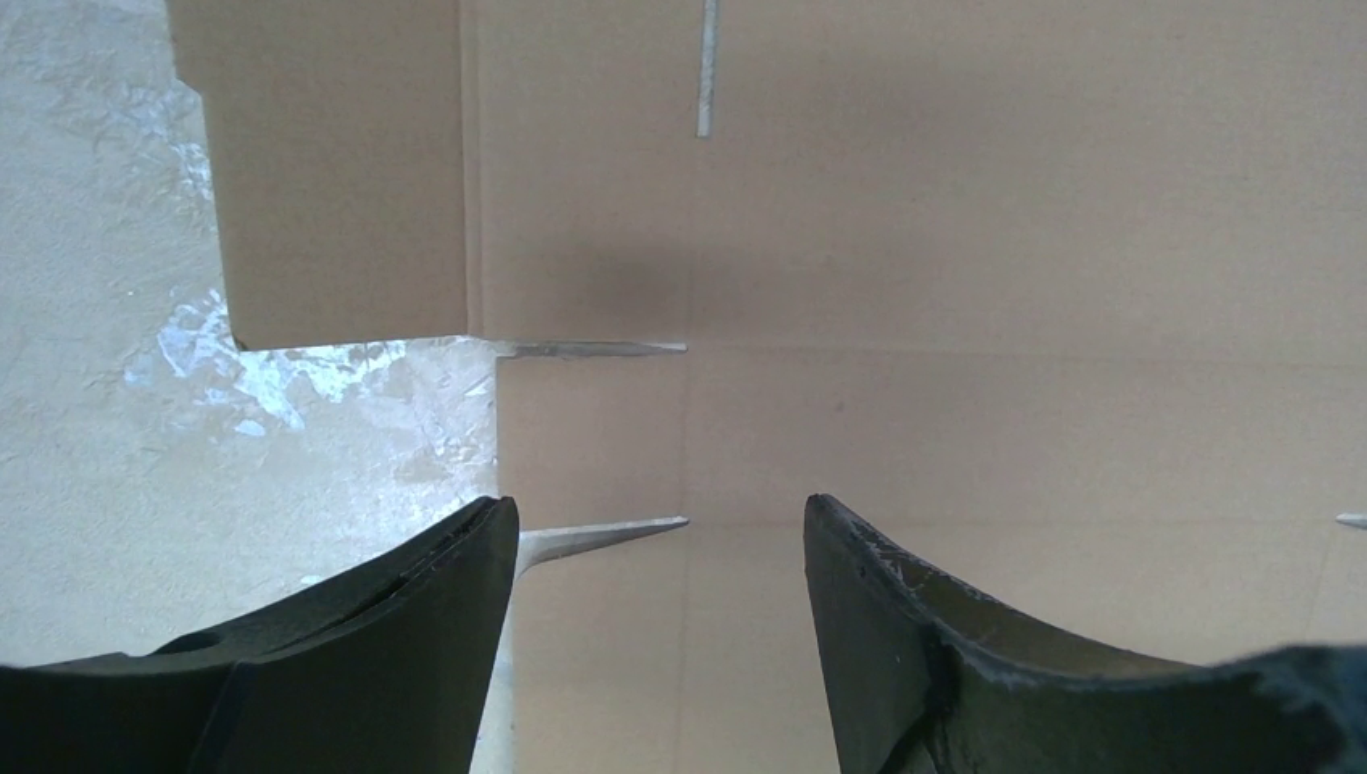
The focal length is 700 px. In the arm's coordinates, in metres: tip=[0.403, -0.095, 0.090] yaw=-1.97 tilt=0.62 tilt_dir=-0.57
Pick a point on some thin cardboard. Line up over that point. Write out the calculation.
Thin cardboard: pixel (993, 249)
Where the gripper would land: (639, 420)
Error right in the image ≈ 0.112 m
Error up in the image ≈ 0.054 m
Image right, in the arm's axes = (cos(yaw), sin(yaw)) = (cos(-1.97), sin(-1.97)) = (-0.389, -0.921)
Image up, in the arm's axes = (-sin(yaw), cos(yaw)) = (0.921, -0.389)
Move = error right × image right + error up × image up = 0.112 × (-0.389, -0.921) + 0.054 × (0.921, -0.389) = (0.006, -0.124) m
New position = tip + move = (0.403, -0.095) + (0.006, -0.124) = (0.409, -0.219) m
Length of the move = √(0.006² + (-0.124)²) = 0.124 m
Lined up before the move (within 0.02 m)? 0.124 ≥ 0.02, so no
